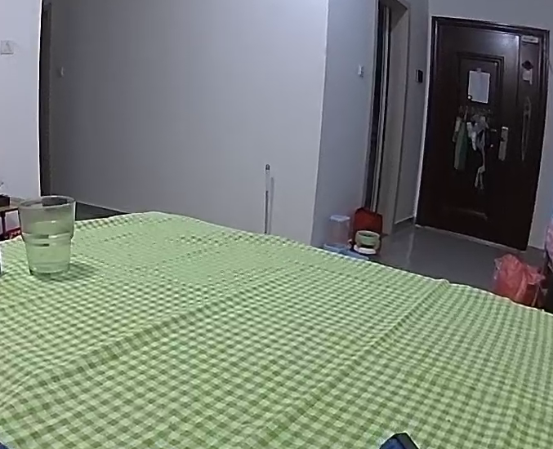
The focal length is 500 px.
Would you say the spot at pixel (187, 85) sits under 2 m away from the camera? True or false?
Answer:
false
Estimate the distance between the camera and the spot at pixel (8, 206). (in m) Answer in a sentence.
Answer:
The picture puts the spot at pixel (8, 206) at a depth of 2.28 m.
Where along the depth axis is the spot at pixel (189, 17), counting from the camera, in m? Answer in a sentence.
Answer:
The spot at pixel (189, 17) is at a depth of 3.45 m.
Along the viewing direction, how far away is the spot at pixel (430, 175), in m? Answer in a sentence.
Answer:
The spot at pixel (430, 175) appears at a camera distance of 4.99 m.
Out of the spot at pixel (485, 388) and the spot at pixel (398, 105), which is closer in? Answer in a sentence.
Answer:
For the spot at pixel (485, 388) versus the spot at pixel (398, 105), closer to the camera is the spot at pixel (485, 388).
